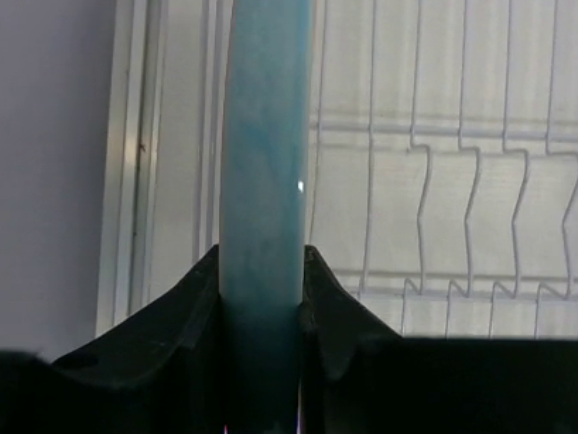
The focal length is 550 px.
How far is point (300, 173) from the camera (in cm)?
10.7
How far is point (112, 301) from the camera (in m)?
0.379
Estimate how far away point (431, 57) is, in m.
0.373
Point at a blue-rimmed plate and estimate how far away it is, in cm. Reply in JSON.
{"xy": [267, 132], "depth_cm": 10.6}
